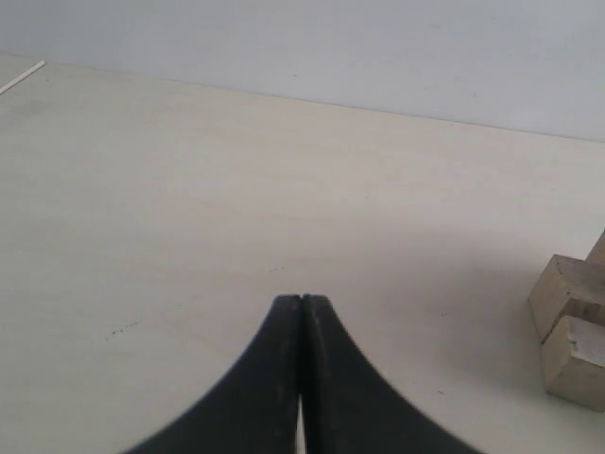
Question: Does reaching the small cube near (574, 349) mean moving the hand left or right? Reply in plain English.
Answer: I'd say right.

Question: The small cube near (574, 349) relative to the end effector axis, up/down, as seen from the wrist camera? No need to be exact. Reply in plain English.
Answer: Should be 119 mm down.

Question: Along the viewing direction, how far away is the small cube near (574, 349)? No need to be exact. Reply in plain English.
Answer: About 299 mm from the camera.

